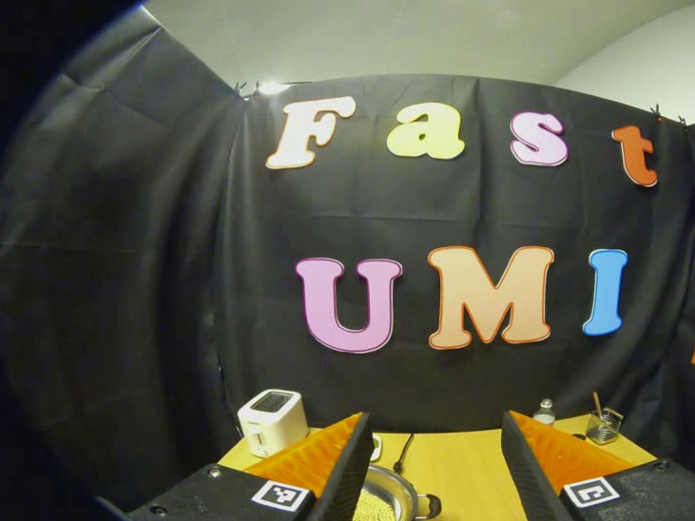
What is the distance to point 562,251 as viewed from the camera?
66.3 centimetres

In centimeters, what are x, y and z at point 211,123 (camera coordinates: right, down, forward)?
(-50.5, -52.3, 87.4)

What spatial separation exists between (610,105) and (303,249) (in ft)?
3.828

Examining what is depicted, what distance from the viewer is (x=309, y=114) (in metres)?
0.894

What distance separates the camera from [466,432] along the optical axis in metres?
0.717

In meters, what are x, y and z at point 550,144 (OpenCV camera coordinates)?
(0.563, -0.407, 0.685)

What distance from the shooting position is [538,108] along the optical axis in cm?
69.9

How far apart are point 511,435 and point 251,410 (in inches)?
28.84

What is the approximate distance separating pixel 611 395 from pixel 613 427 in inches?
9.36

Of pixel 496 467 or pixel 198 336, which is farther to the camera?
pixel 198 336

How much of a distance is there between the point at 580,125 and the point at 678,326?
86.9 centimetres

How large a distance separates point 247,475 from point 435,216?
0.764 metres

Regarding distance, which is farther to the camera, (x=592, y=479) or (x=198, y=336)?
(x=198, y=336)

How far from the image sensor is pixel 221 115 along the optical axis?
2.965 ft

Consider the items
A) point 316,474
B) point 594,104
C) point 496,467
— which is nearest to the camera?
point 316,474

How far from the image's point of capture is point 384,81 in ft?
2.812

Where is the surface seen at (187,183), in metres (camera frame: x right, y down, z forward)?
(-0.519, -0.272, 0.835)

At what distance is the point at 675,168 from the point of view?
519 millimetres

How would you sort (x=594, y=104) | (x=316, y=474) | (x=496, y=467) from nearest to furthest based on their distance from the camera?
(x=316, y=474) → (x=496, y=467) → (x=594, y=104)

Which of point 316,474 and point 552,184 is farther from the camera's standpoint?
point 552,184

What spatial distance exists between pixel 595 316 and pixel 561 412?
14.53 inches

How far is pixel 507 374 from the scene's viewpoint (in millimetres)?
697

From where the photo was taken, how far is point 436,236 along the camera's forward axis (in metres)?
0.754
